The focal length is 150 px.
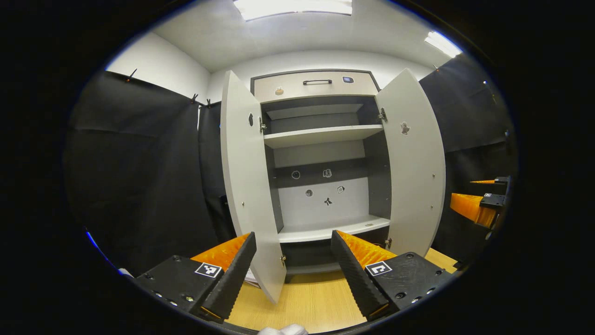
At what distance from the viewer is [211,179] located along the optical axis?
88.1 cm

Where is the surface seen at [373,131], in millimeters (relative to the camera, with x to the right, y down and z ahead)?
(281, -156, 468)

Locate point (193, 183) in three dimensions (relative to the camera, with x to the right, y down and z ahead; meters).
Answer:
(-0.665, 0.102, 0.805)

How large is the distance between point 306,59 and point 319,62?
0.146 metres

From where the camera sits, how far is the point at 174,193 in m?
0.641

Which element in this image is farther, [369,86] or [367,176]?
[367,176]

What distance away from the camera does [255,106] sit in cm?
42.0

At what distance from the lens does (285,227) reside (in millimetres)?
652

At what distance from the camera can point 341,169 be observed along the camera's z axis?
661 millimetres

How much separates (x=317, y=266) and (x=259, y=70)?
1.878m

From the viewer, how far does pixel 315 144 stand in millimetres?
655

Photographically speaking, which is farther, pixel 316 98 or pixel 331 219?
pixel 331 219

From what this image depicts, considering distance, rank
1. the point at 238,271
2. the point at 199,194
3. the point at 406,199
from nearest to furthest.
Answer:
1. the point at 238,271
2. the point at 406,199
3. the point at 199,194

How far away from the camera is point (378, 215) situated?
534 millimetres

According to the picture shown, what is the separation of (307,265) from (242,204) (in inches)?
19.11

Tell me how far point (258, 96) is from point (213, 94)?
1.333m

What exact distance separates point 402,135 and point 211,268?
0.468 metres

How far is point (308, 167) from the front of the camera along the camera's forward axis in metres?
0.659

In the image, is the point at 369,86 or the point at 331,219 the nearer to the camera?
the point at 369,86

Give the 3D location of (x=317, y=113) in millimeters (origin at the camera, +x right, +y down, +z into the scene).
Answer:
(99, -287, 626)

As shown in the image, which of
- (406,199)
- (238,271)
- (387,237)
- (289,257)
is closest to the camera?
(238,271)

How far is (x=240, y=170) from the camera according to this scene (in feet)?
0.975

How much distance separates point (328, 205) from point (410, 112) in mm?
554
